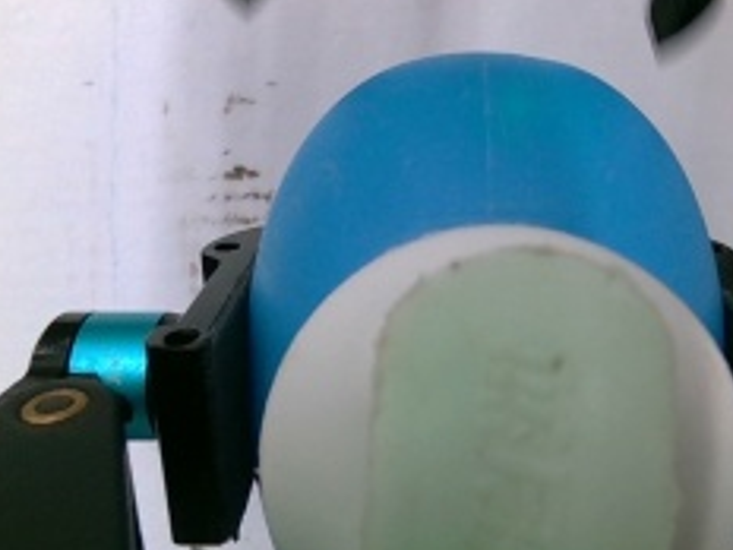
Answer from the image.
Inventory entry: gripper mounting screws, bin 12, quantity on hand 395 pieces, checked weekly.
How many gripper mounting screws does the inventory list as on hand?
395 pieces
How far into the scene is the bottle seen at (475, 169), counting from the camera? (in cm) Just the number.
7.7
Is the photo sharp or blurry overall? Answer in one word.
Blurry
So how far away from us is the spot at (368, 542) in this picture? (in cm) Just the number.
6.0
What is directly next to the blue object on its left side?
A black gripper part is next to the blue object on its left.
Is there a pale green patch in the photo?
Yes, there is a pale green patch on the round white part.
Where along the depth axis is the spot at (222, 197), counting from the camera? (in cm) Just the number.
32.6
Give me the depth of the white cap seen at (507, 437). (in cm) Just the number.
5.9
